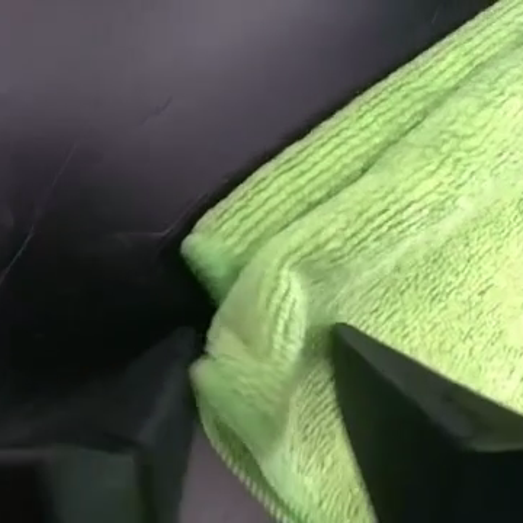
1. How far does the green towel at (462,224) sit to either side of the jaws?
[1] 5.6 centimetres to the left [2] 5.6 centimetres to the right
2
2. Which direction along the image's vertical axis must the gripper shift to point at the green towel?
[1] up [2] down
1
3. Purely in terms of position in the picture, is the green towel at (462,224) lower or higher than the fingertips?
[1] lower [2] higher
2
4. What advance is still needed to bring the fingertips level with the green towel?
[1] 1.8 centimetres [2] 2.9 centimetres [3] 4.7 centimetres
2
